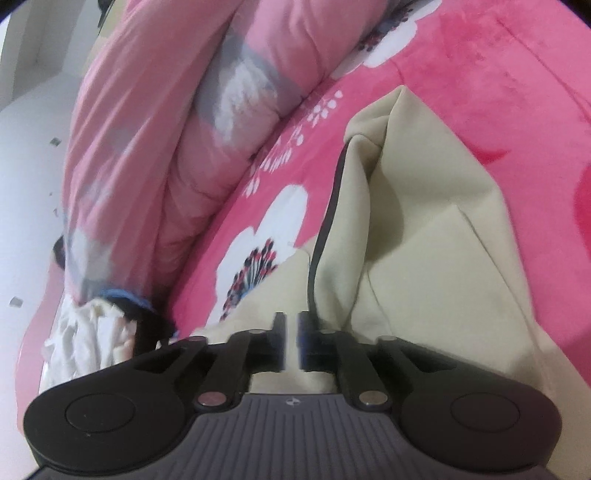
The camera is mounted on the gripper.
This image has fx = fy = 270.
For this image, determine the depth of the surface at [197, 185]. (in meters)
0.432 m

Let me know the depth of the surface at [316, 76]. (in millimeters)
320 mm

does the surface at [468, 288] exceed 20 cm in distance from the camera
No

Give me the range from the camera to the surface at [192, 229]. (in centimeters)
50.8 cm

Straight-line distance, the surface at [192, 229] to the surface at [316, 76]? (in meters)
0.352 m

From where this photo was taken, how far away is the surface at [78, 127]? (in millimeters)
286 mm

